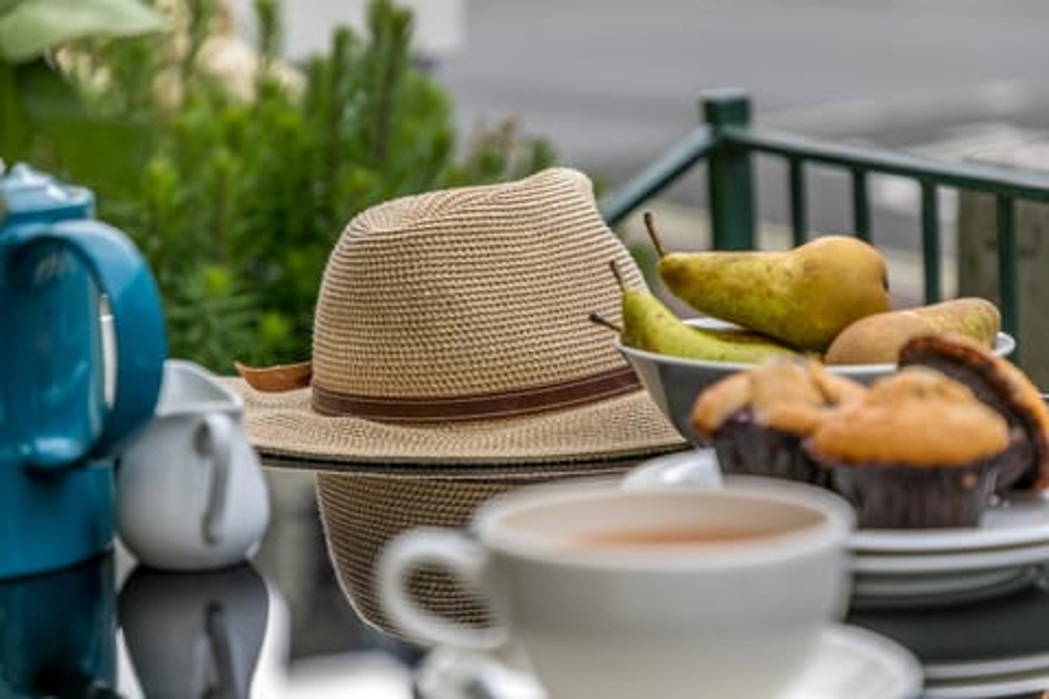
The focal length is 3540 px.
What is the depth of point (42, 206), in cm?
159.5
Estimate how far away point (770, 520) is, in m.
1.383
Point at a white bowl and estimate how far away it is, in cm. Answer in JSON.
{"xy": [706, 372], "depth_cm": 166.8}
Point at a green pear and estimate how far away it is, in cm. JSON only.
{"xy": [785, 287], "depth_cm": 172.4}
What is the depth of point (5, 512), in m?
1.645
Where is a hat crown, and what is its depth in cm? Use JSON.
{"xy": [470, 291], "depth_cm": 192.5}
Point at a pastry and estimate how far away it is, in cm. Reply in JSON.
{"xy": [916, 451], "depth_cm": 150.1}
